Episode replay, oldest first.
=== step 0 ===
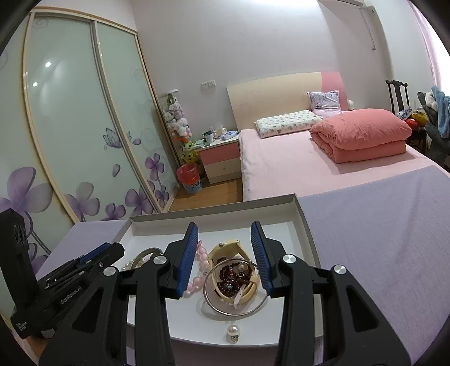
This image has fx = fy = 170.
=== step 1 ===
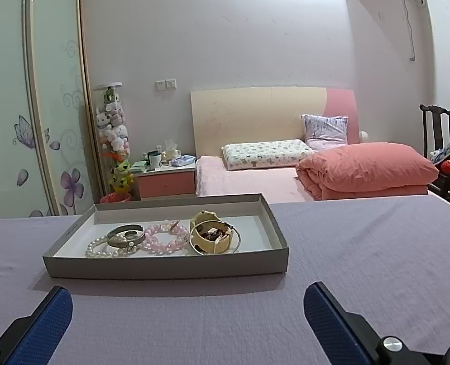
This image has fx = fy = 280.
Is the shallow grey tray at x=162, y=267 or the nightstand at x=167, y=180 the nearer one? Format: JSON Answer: {"answer": "shallow grey tray"}
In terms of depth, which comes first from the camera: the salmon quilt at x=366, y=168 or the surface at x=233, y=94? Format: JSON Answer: {"answer": "salmon quilt at x=366, y=168"}
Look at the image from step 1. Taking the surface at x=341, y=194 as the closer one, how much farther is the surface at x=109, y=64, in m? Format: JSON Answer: {"answer_m": 0.88}
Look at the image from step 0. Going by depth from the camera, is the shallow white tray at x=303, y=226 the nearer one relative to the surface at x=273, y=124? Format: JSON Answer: {"answer": true}
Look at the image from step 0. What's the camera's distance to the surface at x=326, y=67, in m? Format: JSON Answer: {"answer_m": 1.52}
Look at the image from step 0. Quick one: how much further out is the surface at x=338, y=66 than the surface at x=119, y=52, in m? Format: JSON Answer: {"answer_m": 0.30}
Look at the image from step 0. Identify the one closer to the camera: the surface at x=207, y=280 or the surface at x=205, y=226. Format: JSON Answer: {"answer": "surface at x=207, y=280"}
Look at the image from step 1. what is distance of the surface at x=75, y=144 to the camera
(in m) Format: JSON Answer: {"answer_m": 1.88}
